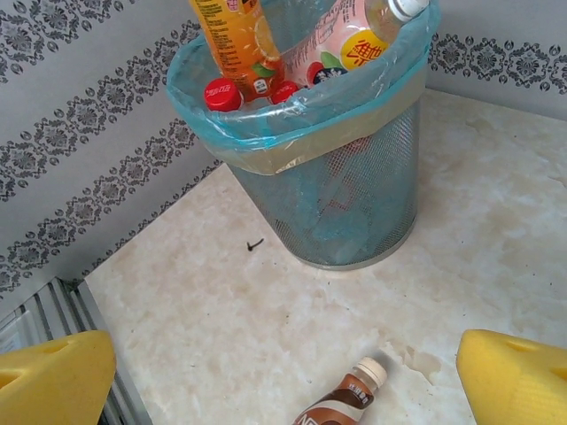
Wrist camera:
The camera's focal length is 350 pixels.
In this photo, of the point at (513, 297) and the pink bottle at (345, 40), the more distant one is the point at (513, 297).
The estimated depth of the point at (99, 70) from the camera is 0.567 m.
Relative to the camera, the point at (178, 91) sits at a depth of 0.330 m.
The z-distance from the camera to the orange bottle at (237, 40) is 0.292 m.
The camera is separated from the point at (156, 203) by 0.742 m.
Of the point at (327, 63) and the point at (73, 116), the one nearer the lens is the point at (327, 63).
